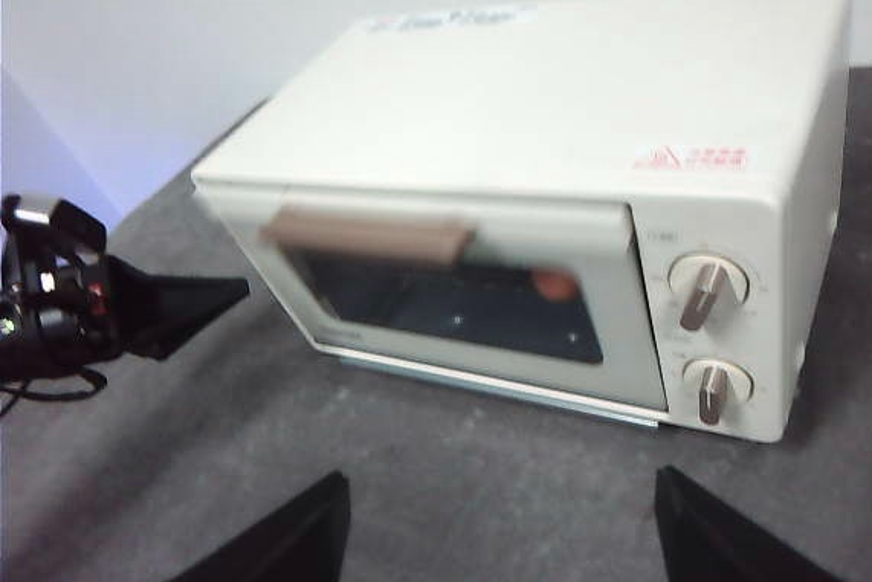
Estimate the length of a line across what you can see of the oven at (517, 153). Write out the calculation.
Physical size ≈ 26.2 cm
Endpoints: (500, 392), (528, 7)
Size in the image = √((528 − 500)² + (392 − 7)²) = 386 px
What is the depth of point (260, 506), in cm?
50.2
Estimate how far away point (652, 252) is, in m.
0.324
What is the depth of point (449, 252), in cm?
33.9
